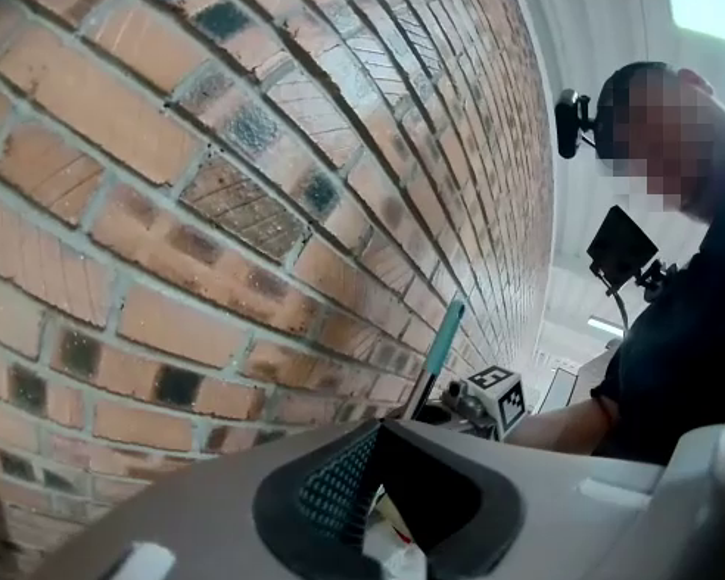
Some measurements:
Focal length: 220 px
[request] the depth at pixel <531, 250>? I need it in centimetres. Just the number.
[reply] 98.9
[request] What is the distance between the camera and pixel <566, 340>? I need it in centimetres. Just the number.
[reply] 356.4
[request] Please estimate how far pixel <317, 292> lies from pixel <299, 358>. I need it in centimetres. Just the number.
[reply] 8.6
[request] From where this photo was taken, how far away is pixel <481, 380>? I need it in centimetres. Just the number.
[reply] 26.8
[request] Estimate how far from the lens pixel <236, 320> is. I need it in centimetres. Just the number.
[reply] 20.6
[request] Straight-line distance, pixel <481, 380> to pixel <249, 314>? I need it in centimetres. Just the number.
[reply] 30.1
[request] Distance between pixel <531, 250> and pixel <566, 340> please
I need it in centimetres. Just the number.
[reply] 447.9
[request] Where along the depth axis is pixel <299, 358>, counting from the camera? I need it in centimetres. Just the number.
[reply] 26.5
